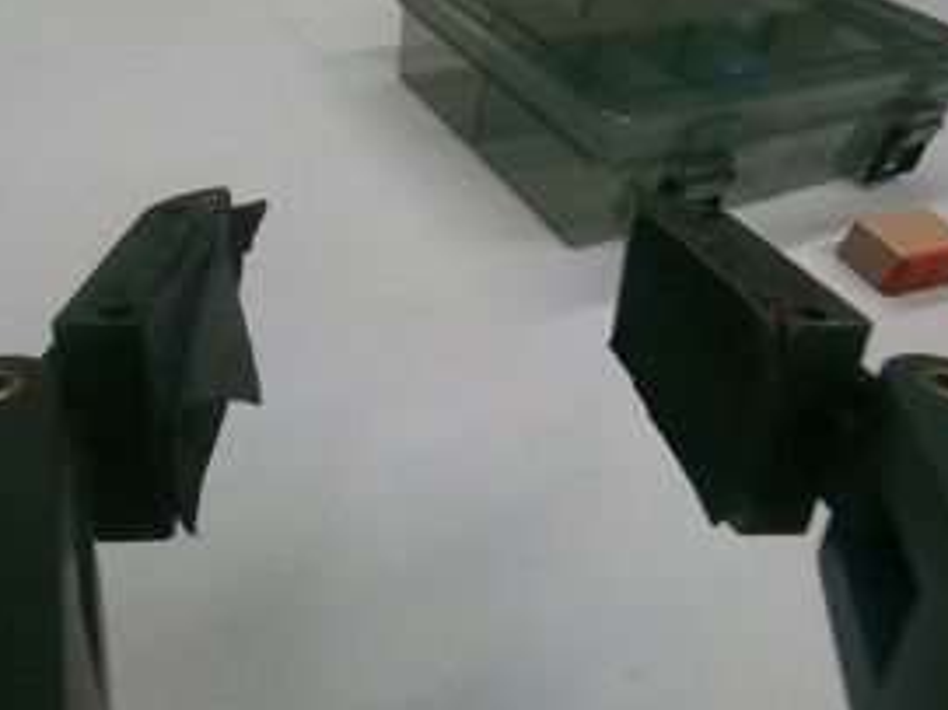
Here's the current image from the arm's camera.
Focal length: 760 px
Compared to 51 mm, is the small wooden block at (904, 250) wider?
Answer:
no
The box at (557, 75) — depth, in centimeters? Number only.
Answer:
23.4
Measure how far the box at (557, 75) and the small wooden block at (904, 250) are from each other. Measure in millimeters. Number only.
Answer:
128
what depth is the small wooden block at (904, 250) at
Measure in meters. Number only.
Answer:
0.245
